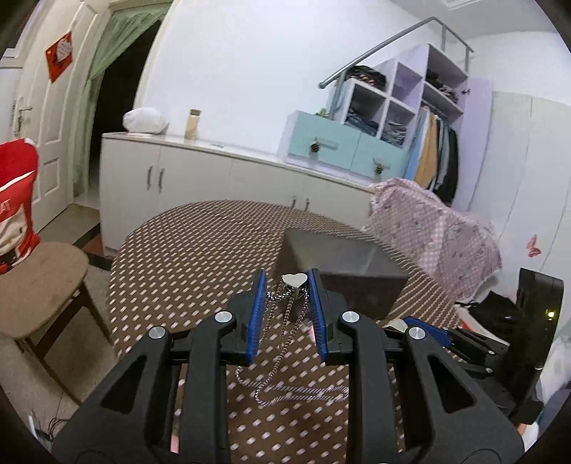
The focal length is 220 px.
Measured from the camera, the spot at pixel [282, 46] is 115.7 centimeters away.
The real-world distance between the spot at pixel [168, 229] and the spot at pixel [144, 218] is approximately 90.5 centimeters.
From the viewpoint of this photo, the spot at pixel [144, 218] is 100.4 centimeters away.
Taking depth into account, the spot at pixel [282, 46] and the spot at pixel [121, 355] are 166.2 centimeters apart.
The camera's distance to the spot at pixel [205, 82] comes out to 118.5 centimeters.
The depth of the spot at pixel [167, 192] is 97.6 centimeters.
